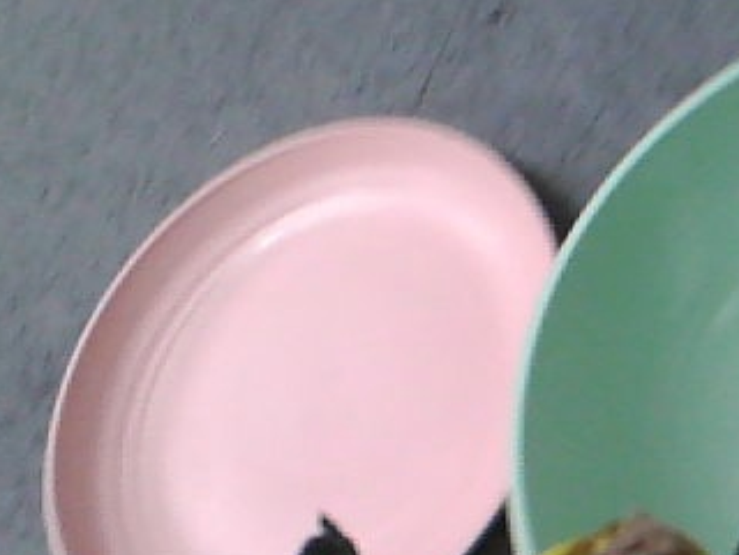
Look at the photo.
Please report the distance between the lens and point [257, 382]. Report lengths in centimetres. 43.0 cm
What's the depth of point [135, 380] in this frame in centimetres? 44.7 cm
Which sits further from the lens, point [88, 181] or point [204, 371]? point [88, 181]
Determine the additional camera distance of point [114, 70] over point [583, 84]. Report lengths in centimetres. 15.3 cm
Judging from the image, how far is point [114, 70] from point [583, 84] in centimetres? 25.9 cm
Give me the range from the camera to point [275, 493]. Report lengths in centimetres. 39.9 cm
